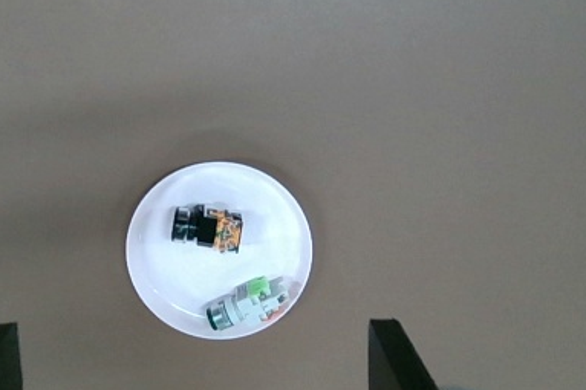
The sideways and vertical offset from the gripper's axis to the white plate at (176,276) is 42 mm left and 149 mm down.
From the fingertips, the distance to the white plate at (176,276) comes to 446 mm.
